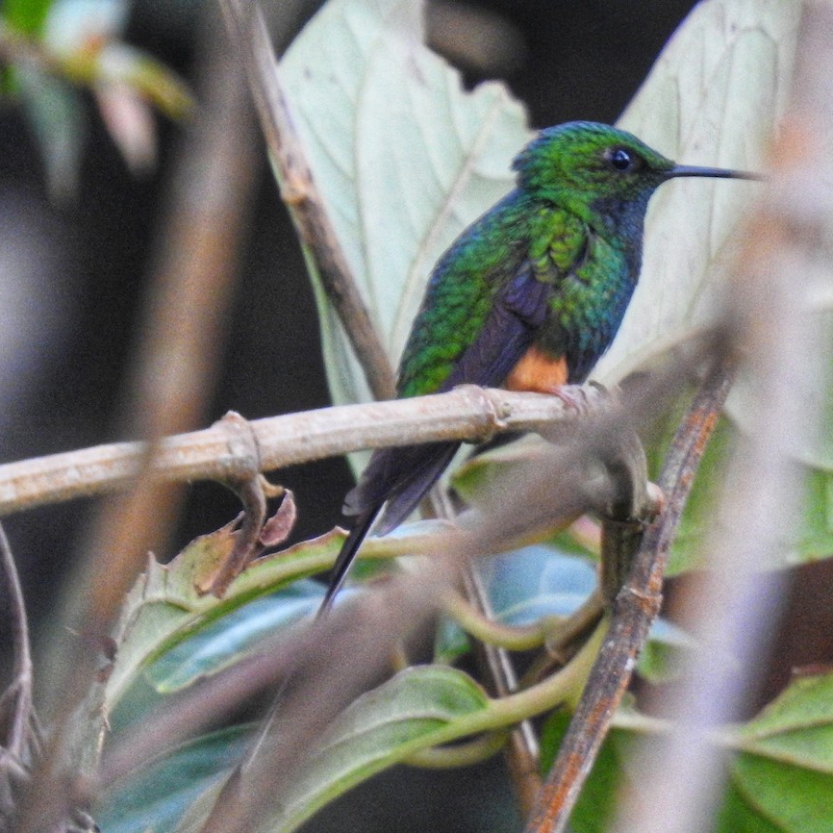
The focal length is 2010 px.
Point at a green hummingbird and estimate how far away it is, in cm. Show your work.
Pixel: (521, 298)
Edges: (321, 610), (636, 138)
Span in the image = sqrt((636 - 321)**2 + (610 - 138)**2) = 567 px
True span ~ 8.2 cm
Distance from the camera = focal length * true span / span in the image = 2010 * 8.2 / 567 = 29.1 cm
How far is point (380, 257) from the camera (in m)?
0.271
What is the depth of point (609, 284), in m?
0.293
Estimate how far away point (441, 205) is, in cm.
27.7
